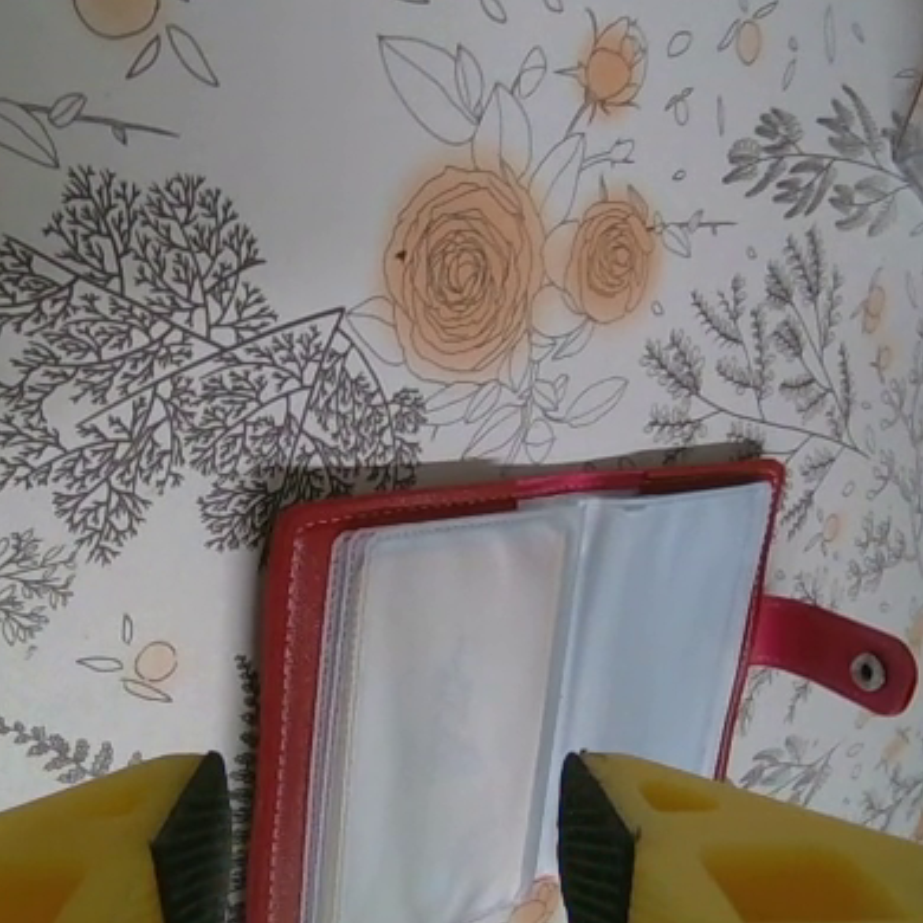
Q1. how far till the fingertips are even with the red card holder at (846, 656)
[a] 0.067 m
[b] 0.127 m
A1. b

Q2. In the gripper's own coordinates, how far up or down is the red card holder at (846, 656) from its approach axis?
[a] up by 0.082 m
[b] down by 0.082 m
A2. b

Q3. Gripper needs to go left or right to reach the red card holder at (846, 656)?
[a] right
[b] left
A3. a

